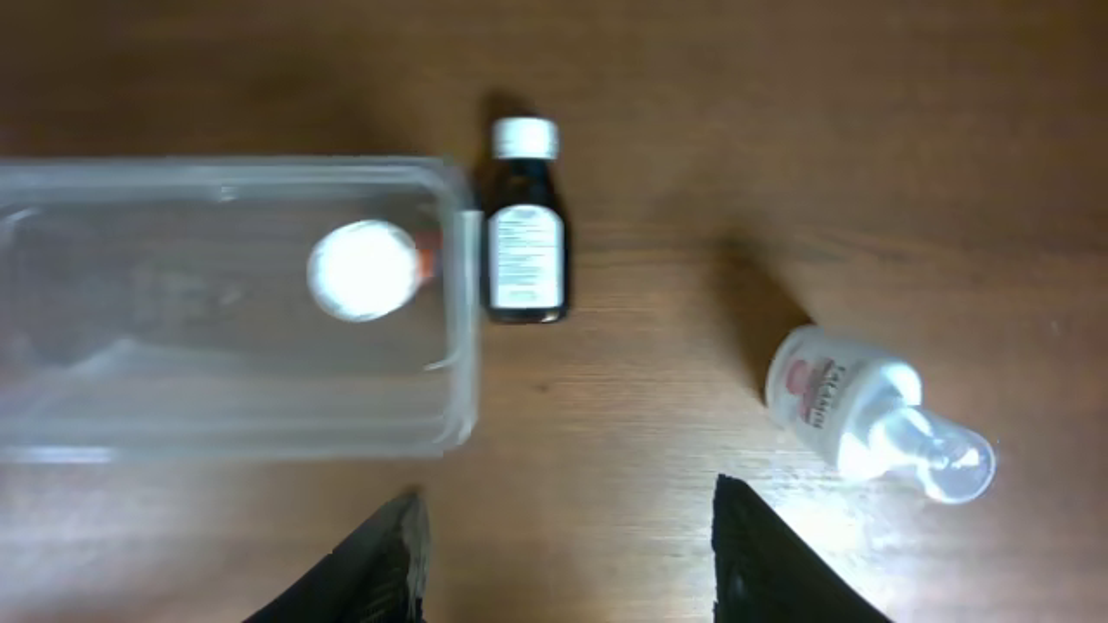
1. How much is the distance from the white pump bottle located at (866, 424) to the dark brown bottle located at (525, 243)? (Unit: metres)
My estimate is 0.186 metres.
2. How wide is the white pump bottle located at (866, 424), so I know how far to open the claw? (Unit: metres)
Maybe 0.058 metres.
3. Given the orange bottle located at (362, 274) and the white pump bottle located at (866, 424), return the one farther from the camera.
That's the white pump bottle.
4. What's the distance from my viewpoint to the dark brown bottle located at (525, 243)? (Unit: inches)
Roughly 12.0 inches from the viewpoint.
